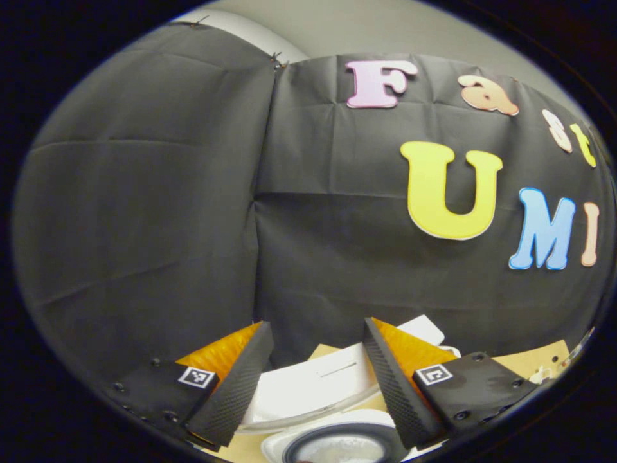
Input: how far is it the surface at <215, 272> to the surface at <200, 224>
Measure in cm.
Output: I'd say 19.6 cm.
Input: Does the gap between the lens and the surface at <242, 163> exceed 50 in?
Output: no
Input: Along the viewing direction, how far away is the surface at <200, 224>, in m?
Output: About 0.594 m from the camera.
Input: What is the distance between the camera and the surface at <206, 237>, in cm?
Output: Its depth is about 61.9 cm.
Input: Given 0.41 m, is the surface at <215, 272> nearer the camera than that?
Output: no
